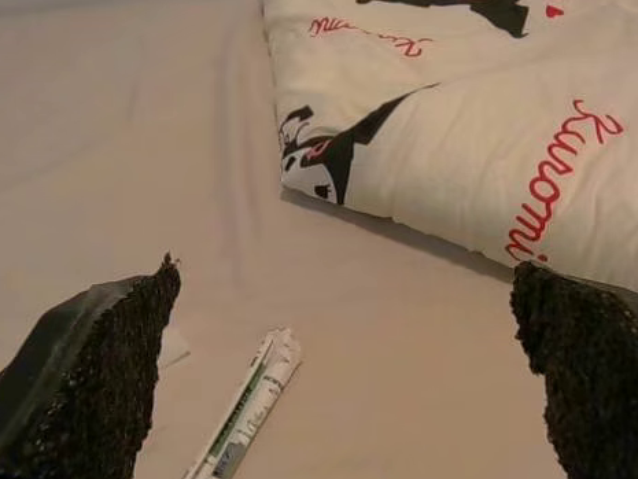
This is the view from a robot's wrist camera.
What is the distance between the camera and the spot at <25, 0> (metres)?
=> 0.878 m.
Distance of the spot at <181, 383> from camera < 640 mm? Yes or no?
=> Yes.
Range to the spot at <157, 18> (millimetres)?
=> 833 mm.
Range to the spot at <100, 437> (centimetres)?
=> 7.2 cm.
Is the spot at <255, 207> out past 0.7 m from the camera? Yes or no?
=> No.
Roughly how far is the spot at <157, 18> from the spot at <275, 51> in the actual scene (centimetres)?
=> 26.6 cm.
